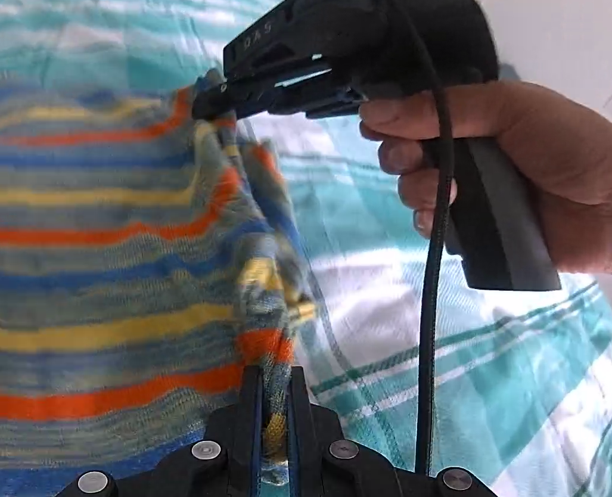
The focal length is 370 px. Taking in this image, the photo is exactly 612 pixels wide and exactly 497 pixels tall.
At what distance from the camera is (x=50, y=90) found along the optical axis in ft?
0.722

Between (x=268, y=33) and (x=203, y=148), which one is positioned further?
(x=203, y=148)

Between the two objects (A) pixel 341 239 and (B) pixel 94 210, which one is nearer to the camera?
(B) pixel 94 210

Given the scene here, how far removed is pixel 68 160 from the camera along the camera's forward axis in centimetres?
18.4

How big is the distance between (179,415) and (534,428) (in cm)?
24.9

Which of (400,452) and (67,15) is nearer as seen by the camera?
(400,452)

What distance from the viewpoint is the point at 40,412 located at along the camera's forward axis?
0.099 meters

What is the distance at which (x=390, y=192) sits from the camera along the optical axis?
315 millimetres

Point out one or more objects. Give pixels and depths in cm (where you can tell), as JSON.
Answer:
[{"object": "small striped knit garment", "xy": [66, 270], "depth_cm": 14.2}, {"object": "black cable", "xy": [429, 306]}]

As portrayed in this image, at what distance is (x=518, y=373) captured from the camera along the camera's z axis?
0.801ft

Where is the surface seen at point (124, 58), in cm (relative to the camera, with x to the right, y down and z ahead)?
(-16.8, -18.9, 29.1)

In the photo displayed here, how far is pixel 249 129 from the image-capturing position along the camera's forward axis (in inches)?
11.16

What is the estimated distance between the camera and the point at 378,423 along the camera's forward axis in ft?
0.549

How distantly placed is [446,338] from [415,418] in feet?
0.229

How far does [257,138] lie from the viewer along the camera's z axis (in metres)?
0.281

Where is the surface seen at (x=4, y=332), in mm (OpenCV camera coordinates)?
(-123, 32, 110)

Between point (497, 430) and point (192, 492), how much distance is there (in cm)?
21.2

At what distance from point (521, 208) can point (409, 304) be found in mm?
112
